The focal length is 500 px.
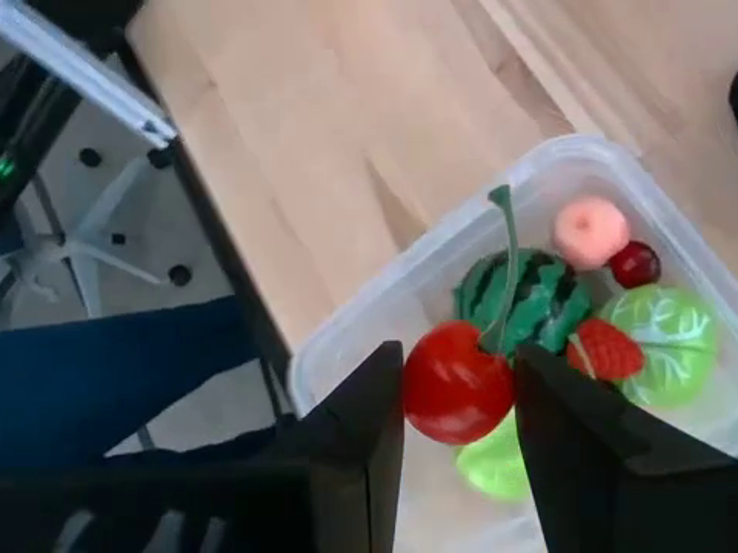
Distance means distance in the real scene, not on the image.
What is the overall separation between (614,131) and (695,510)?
224 millimetres

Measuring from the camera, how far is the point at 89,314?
1.793 m

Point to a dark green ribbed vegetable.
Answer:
[520,300]

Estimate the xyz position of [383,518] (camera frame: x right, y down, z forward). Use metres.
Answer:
(0.002, 0.036, 0.075)

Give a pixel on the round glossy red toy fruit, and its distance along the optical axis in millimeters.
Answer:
(457, 381), 95 millimeters

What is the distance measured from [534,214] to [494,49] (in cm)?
11.2

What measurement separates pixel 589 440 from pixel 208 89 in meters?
0.383

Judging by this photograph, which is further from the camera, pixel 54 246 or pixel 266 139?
pixel 54 246

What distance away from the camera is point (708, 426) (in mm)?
211

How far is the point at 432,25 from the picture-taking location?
0.911 feet

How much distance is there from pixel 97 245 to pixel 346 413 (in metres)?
1.887

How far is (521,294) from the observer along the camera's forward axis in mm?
197

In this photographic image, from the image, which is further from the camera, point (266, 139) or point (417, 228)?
point (266, 139)

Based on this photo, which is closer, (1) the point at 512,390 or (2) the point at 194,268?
(1) the point at 512,390

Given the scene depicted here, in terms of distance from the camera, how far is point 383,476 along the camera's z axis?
7.3cm

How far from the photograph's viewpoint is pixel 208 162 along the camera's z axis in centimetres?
38.2

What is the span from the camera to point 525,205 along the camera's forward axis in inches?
7.48

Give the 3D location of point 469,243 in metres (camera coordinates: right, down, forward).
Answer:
(0.042, -0.014, 0.204)

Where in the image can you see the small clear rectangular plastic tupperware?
[375, 314]

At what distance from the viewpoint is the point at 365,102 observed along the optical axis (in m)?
0.304
